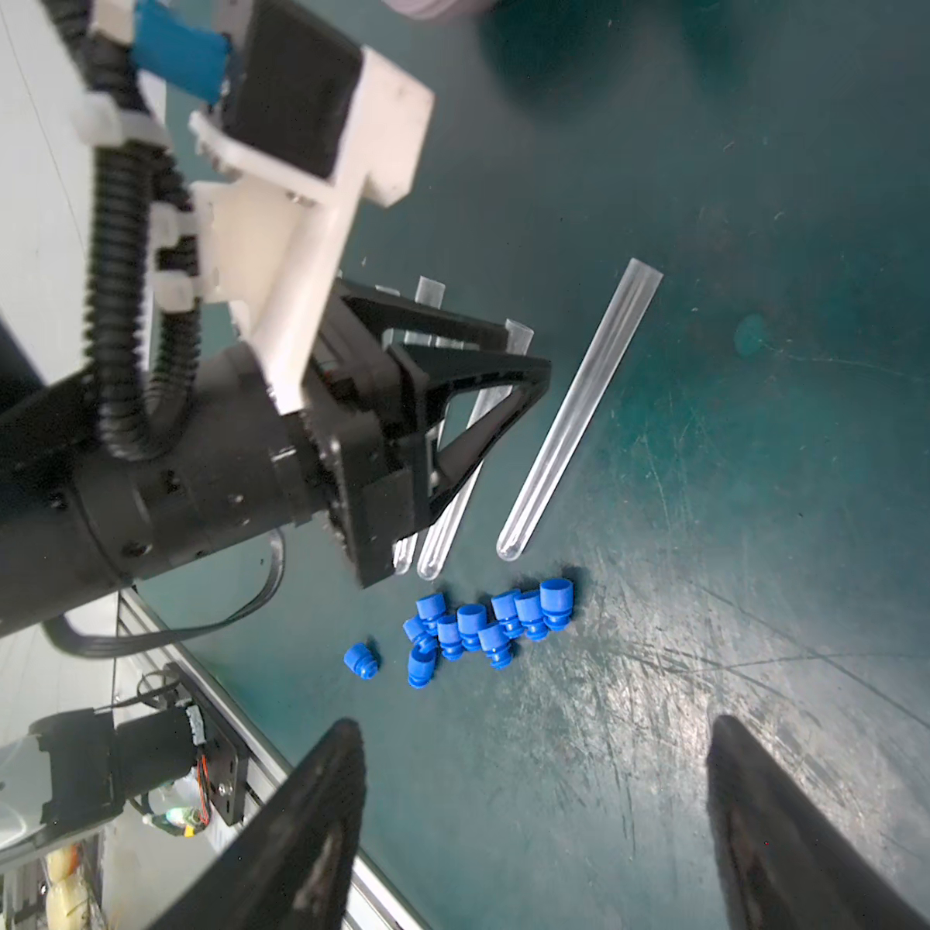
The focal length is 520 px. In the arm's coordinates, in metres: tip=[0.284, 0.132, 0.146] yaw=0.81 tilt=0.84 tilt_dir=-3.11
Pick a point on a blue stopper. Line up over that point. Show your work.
Blue stopper: pixel (361, 660)
Going straight down, the gripper lands at: (755, 620)
Gap right in the image ≈ -0.250 m
Gap up in the image ≈ -0.056 m
Image right, in the arm's axes = (cos(yaw), sin(yaw)) = (cos(0.81), sin(0.81)) = (0.689, 0.724)
Image up, in the arm's axes = (-sin(yaw), cos(yaw)) = (-0.724, 0.689)
Move = gap right · image right + gap up · image up = -0.250 · (0.689, 0.724) + (-0.056) · (-0.724, 0.689) = (-0.132, -0.220) m
Goal = tip + move = (0.284, 0.132) + (-0.132, -0.220) = (0.152, -0.088) m
Distance to move = √((-0.132)² + (-0.220)²) = 0.257 m
Lined up already (within 0.02 m)? 0.257 ≥ 0.02, so no
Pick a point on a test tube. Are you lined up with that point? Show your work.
Test tube: pixel (640, 279)
Going straight down, the gripper lands at: (755, 620)
Gap right in the image ≈ -0.045 m
Gap up in the image ≈ 0.138 m
Image right, in the arm's axes = (cos(yaw), sin(yaw)) = (cos(0.81), sin(0.81)) = (0.689, 0.724)
Image up, in the arm's axes = (-sin(yaw), cos(yaw)) = (-0.724, 0.689)
Move = gap right · image right + gap up · image up = -0.045 · (0.689, 0.724) + 0.138 · (-0.724, 0.689) = (-0.131, 0.063) m
Goal = tip + move = (0.284, 0.132) + (-0.131, 0.063) = (0.153, 0.195) m
Distance to move = √((-0.131)² + 0.063²) = 0.145 m
Lined up (within 0.02 m)? 0.145 ≥ 0.02, so no
